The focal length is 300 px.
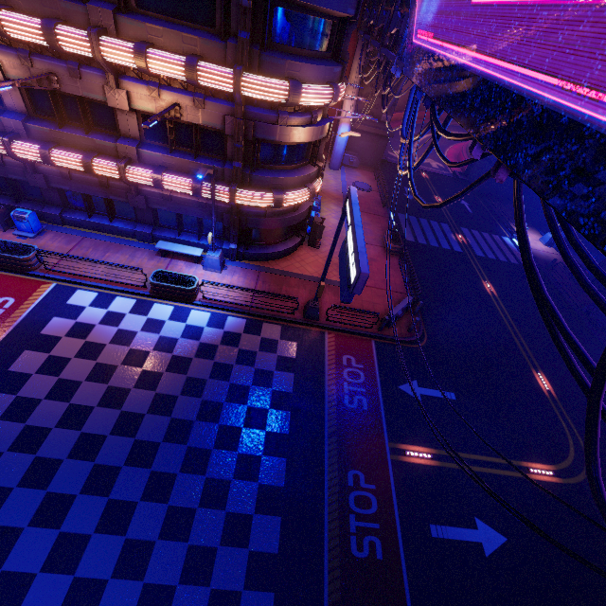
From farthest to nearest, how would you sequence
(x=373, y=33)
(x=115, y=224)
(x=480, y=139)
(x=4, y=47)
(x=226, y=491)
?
(x=373, y=33) > (x=115, y=224) > (x=4, y=47) > (x=226, y=491) > (x=480, y=139)

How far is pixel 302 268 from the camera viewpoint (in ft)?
63.0

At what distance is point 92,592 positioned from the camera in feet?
26.4

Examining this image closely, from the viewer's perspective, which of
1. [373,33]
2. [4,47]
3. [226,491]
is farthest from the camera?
[373,33]

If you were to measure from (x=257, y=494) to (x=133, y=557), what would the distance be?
3747 millimetres

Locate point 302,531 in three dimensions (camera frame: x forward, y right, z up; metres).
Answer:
(9.89, -0.02, -7.46)

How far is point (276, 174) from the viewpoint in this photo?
15297mm

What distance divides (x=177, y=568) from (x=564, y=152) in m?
12.5

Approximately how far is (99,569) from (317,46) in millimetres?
19726

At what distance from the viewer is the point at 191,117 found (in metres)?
13.3

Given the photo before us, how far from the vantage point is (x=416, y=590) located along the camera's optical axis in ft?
31.0

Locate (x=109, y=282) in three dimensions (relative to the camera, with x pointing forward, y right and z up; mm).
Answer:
(15242, -9741, 1024)

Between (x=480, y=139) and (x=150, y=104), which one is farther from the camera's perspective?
(x=150, y=104)

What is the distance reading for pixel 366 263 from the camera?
813 centimetres

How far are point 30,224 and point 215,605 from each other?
18945 mm

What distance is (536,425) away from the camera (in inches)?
578

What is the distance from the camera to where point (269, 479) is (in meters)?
10.8

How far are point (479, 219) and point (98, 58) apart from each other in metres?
32.5

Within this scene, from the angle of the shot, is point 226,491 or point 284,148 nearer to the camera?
point 226,491

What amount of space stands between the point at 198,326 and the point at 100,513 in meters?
7.71

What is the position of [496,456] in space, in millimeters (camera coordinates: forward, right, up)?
(13117, 8383, -6661)

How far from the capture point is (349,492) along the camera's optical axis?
36.0ft

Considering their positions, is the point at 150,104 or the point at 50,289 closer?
the point at 150,104
